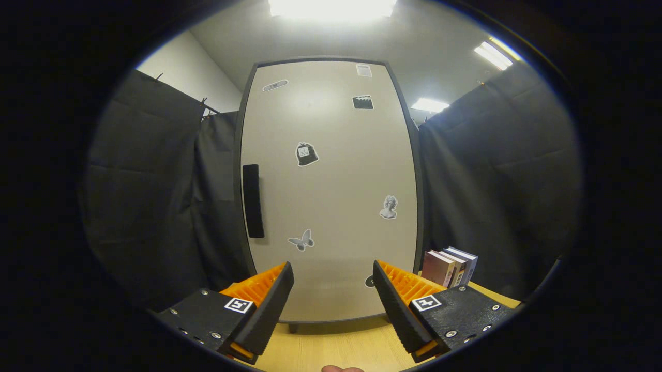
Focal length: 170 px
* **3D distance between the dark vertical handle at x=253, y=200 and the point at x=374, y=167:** 22.9 centimetres
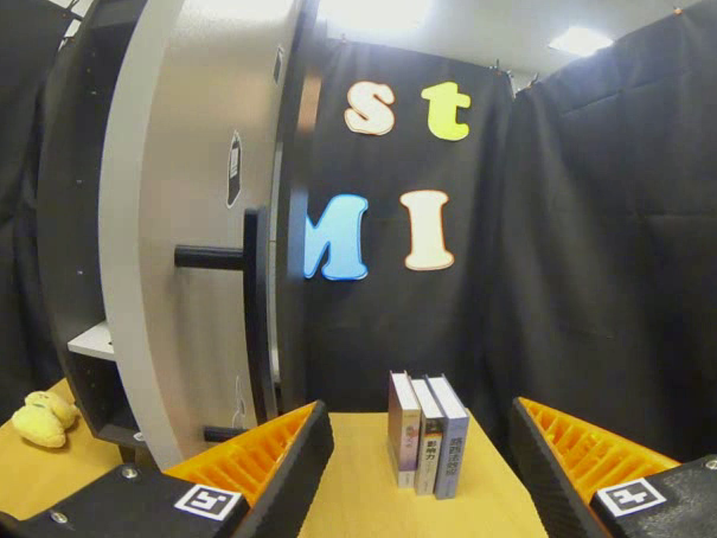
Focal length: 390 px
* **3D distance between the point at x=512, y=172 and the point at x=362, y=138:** 53.4 centimetres
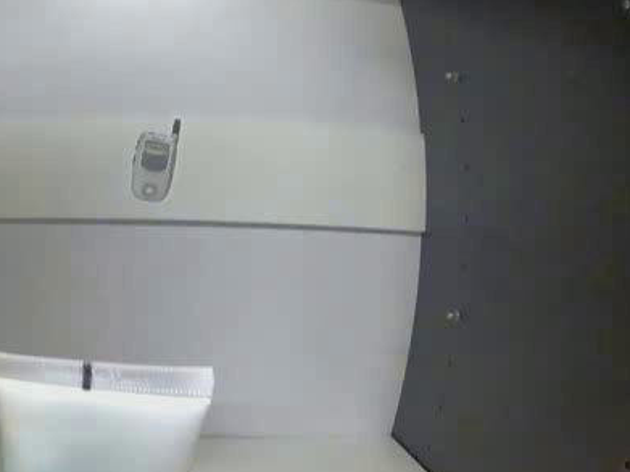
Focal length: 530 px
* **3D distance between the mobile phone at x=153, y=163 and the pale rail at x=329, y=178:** 10.8 centimetres
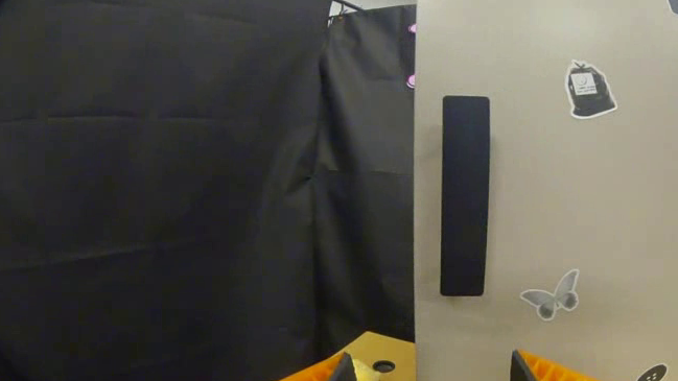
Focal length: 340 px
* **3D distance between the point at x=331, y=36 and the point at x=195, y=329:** 115.1 centimetres
